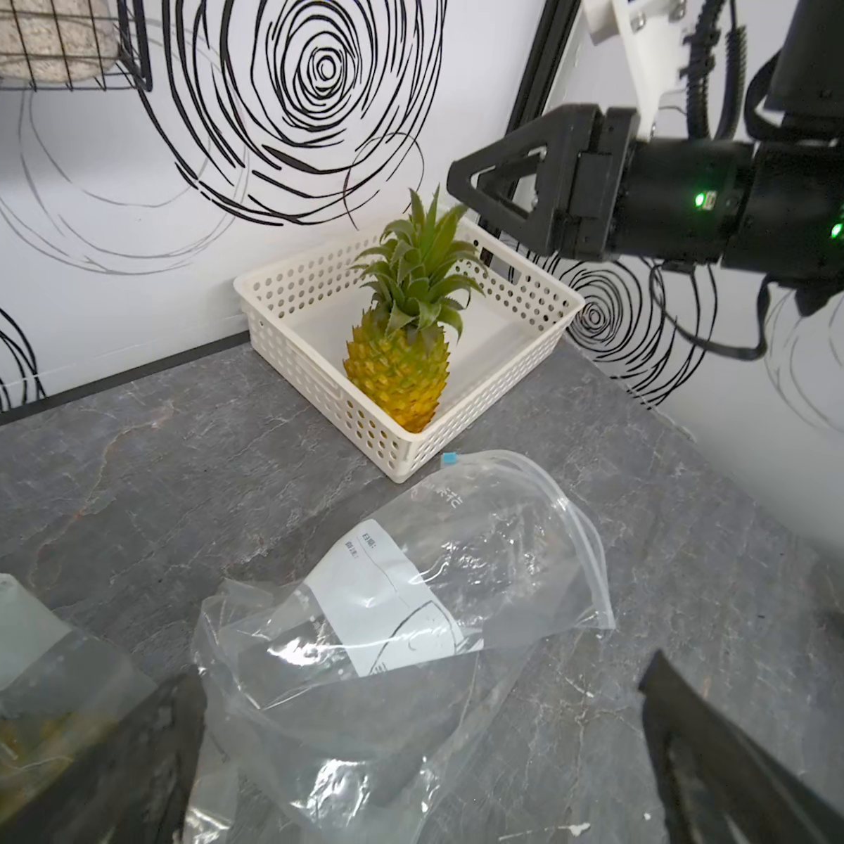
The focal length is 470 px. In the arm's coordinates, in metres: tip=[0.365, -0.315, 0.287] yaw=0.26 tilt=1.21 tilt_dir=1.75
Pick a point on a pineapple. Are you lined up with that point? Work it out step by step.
Pineapple: at (396, 364)
Going straight down, the gripper lands at: (321, 819)
Gap right in the picture: about 0.018 m
Gap up in the picture: about 0.286 m
Picture right, in the arm's axes = (cos(yaw), sin(yaw)) = (cos(0.26), sin(0.26)) = (0.966, 0.257)
Picture up, in the arm's axes = (-sin(yaw), cos(yaw)) = (-0.257, 0.966)
Move = gap right * picture right + gap up * picture up = 0.018 * (0.966, 0.257) + 0.286 * (-0.257, 0.966) = (-0.056, 0.281) m
Target = tip + move = (0.365, -0.315) + (-0.056, 0.281) = (0.309, -0.034) m
Length of the move = sqrt((-0.056)^2 + 0.281^2) = 0.287 m
Lined up (within 0.02 m)? 0.287 >= 0.02, so no
